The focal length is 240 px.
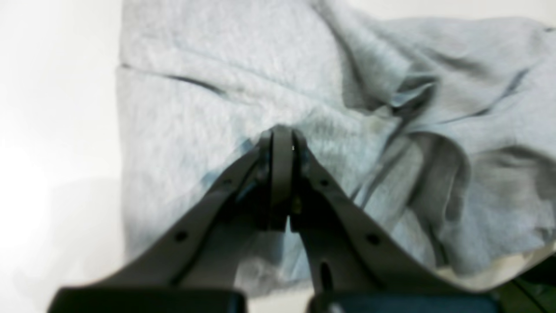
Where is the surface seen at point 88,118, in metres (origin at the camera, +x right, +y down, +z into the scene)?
(-0.095, -0.020, 0.115)

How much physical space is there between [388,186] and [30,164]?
19.0 centimetres

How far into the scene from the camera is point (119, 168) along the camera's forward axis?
11.6 centimetres

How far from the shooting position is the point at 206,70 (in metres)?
0.122

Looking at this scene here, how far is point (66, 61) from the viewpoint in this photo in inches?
4.35

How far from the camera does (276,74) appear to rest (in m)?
0.131

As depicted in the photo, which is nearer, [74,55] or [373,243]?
[373,243]

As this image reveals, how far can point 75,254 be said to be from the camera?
11.9 cm

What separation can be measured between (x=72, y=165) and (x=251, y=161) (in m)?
0.092

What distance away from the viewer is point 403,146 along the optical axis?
0.488 ft

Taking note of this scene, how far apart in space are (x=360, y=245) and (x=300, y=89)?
3.80 inches

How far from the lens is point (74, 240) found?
118 millimetres

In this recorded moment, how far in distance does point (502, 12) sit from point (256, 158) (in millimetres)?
223

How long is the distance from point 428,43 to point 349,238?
0.147 meters

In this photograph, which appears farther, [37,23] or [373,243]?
[37,23]

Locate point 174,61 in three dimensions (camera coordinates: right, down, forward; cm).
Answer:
(-5.4, -4.9, 11.8)

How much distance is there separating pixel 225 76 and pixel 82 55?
0.067 metres

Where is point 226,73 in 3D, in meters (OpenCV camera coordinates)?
(-0.029, -0.045, 0.124)

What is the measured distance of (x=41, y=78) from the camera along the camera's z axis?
108mm

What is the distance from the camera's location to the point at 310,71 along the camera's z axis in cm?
13.5
